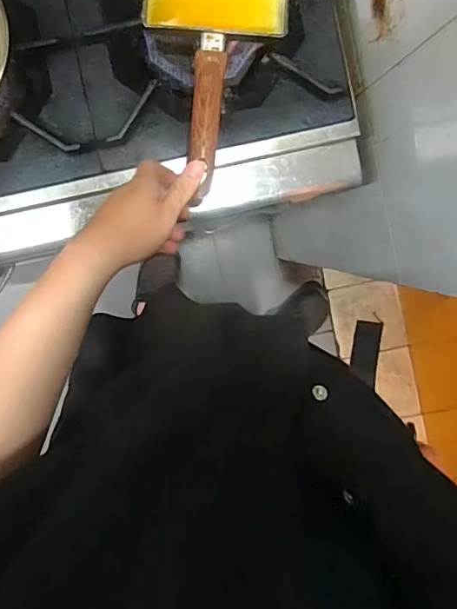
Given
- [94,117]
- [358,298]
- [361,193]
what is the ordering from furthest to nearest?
[358,298]
[361,193]
[94,117]

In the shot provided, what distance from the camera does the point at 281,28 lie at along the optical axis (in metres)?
0.517

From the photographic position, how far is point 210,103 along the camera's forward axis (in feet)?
1.593

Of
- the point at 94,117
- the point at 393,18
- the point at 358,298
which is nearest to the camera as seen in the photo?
the point at 393,18

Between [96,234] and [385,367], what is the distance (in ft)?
4.417

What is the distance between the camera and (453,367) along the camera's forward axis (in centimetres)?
165.5

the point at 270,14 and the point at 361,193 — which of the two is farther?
the point at 361,193

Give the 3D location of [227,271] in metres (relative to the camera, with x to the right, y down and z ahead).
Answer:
(-0.008, -0.107, 1.459)

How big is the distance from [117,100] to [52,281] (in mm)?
274

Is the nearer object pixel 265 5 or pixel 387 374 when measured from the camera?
pixel 265 5

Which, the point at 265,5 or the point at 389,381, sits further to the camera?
the point at 389,381

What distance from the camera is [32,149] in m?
0.551

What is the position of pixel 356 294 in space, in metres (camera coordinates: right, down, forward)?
(0.382, -0.040, 1.530)

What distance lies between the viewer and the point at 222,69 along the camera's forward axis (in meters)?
0.492

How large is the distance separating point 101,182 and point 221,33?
0.705 ft

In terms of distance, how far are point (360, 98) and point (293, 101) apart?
112 millimetres

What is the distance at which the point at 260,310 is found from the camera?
4.733 ft

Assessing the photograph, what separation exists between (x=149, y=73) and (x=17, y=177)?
0.203 m

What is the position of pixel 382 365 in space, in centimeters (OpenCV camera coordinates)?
(46.6, 17.3, 158.8)

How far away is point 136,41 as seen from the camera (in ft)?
1.782

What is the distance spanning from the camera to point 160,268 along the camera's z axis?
1400 millimetres

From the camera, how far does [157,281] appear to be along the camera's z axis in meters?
1.398

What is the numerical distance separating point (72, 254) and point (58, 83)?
27.7 centimetres
